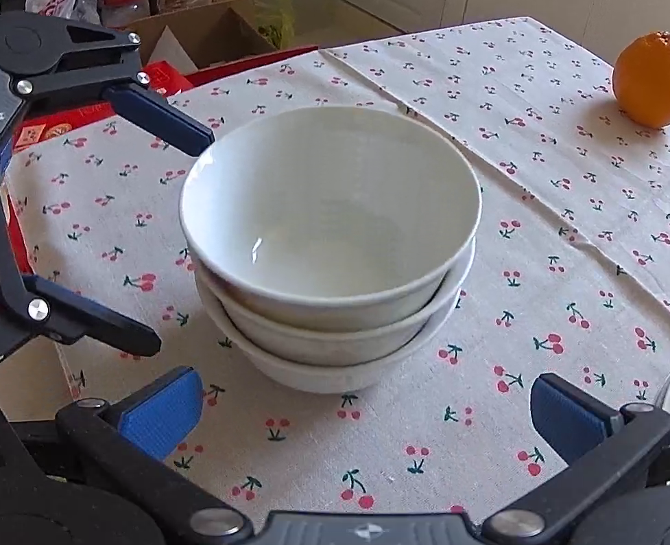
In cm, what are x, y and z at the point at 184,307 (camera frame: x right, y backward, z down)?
(-7.7, -25.5, 1.8)

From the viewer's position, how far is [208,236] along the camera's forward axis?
0.188 metres

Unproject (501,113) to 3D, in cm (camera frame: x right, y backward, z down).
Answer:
(13.7, -39.5, -13.2)

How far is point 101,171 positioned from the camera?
0.320 m

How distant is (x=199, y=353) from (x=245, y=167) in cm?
9.1

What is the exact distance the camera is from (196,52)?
1080mm

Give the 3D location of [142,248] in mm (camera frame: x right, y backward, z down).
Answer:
(-110, -278, -13)

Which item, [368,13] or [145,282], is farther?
[368,13]

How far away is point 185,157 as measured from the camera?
33.3 centimetres

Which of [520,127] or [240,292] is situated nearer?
[240,292]

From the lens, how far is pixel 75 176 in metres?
0.313

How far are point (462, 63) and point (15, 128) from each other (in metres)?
0.401

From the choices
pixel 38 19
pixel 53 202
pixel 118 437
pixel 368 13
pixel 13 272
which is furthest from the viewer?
pixel 368 13

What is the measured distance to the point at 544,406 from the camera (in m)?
0.121

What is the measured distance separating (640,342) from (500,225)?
0.374 ft

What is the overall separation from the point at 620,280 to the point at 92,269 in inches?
12.37

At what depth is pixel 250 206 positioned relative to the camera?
0.713ft

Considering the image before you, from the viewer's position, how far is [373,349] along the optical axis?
0.570 ft

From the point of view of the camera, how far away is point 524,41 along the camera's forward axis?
502 millimetres

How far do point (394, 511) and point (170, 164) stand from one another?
0.255m

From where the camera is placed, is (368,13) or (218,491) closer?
(218,491)

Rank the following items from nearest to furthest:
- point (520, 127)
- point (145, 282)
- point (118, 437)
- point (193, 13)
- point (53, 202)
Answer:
point (118, 437)
point (145, 282)
point (53, 202)
point (520, 127)
point (193, 13)

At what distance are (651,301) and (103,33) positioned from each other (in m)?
0.345
